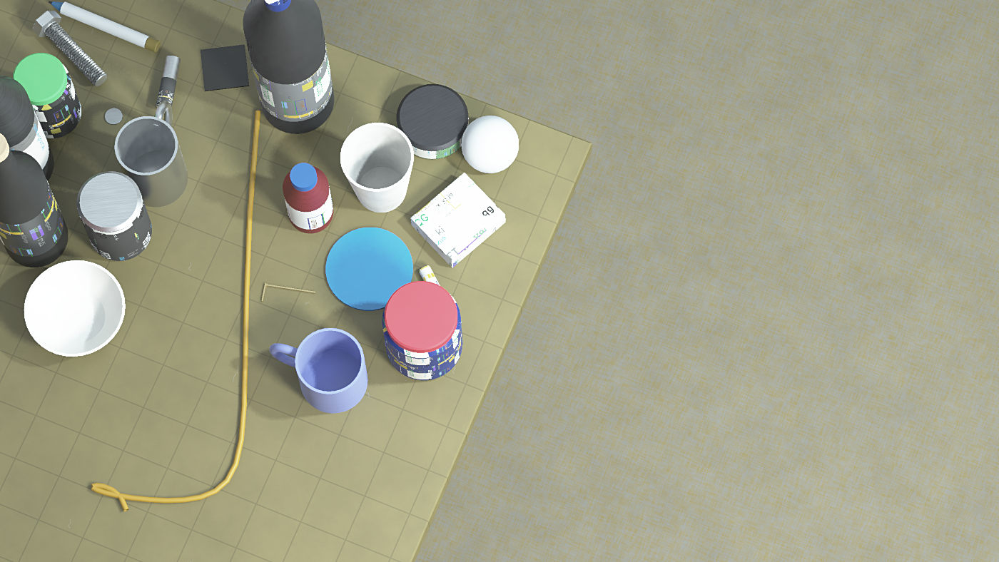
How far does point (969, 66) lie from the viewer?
436.5cm

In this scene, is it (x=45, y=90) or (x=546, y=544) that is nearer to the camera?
(x=45, y=90)

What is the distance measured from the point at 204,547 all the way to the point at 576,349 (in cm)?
89.2

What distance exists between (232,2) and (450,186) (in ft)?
3.025

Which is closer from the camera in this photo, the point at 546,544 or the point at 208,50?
the point at 208,50

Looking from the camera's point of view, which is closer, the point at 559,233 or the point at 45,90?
the point at 45,90

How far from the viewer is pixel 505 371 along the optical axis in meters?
4.230

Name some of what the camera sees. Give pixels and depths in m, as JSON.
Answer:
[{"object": "battery", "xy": [168, 80], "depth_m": 3.653}, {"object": "mug", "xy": [153, 157], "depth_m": 3.638}]

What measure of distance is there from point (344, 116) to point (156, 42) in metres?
0.242

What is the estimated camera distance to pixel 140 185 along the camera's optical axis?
355.4 cm

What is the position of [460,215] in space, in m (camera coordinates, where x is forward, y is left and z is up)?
(3.585, 0.045, 0.076)

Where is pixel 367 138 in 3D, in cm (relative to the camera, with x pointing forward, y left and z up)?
(356.2, 15.3, 16.5)

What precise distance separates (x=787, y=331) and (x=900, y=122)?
352 mm

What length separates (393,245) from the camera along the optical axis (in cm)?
359.9

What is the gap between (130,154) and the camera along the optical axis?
3611 mm

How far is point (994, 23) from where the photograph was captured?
4.385 m

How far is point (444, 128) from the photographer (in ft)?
11.850

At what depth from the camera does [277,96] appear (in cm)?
354.3
